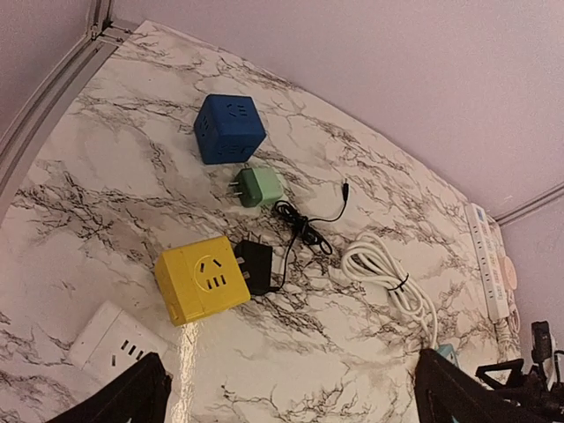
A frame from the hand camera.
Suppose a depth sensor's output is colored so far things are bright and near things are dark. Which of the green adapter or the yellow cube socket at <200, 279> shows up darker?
The yellow cube socket.
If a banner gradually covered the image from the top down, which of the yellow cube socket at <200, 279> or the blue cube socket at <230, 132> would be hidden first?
The blue cube socket.
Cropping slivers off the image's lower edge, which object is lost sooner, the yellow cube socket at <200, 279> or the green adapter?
The yellow cube socket.
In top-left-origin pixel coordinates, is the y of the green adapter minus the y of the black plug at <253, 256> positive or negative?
Negative.
